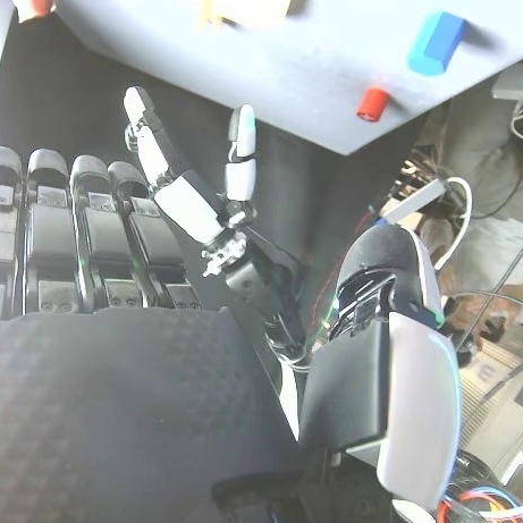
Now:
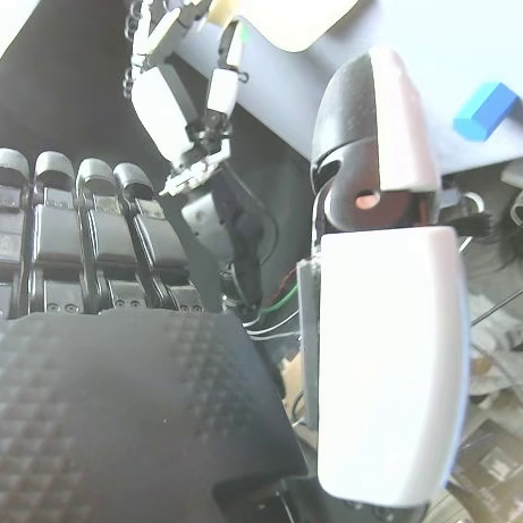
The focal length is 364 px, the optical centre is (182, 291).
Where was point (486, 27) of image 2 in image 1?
out of view
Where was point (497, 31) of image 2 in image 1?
out of view
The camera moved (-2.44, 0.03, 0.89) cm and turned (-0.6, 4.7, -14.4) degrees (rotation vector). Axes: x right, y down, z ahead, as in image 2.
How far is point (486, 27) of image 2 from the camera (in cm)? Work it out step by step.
Same point in image 1: out of view, so can't triangulate
Estimated depth ≈ 24.4 cm
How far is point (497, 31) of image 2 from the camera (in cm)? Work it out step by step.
Same point in image 1: out of view, so can't triangulate
Estimated depth ≈ 24.0 cm
